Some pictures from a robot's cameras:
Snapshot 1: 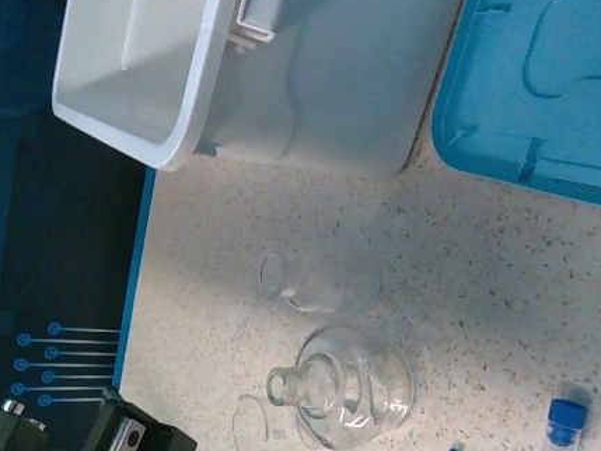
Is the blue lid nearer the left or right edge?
right
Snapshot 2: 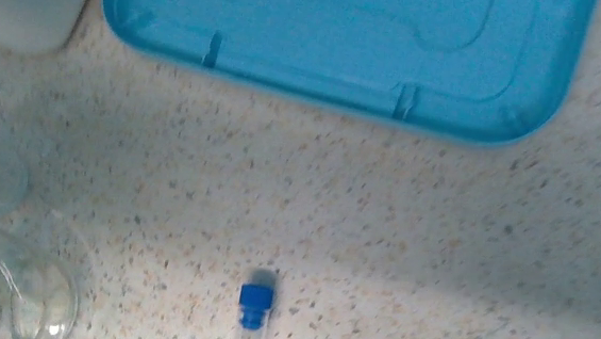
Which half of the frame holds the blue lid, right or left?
right
